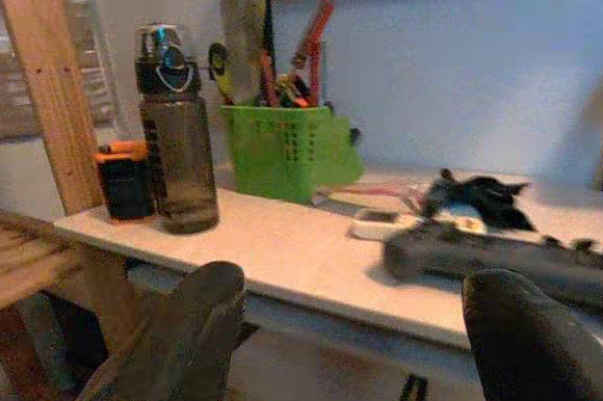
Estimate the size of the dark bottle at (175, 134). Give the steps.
Actual span ≈ 22.7 cm
Opposite edges: (160, 23), (190, 233)
Span in pixels = √((190 − 160)² + (233 − 23)²) = 212 px
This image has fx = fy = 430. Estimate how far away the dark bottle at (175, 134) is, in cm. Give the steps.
Depth = focal length × actual span / span in pixels = 430 × 22.7 / 212 = 46.0 cm
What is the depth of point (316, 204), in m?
0.596
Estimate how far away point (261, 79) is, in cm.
58.6
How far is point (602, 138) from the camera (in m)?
0.624
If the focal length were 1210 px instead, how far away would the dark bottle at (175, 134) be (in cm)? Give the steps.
Depth = focal length × actual span / span in pixels = 1210 × 22.7 / 212 = 129.6 cm
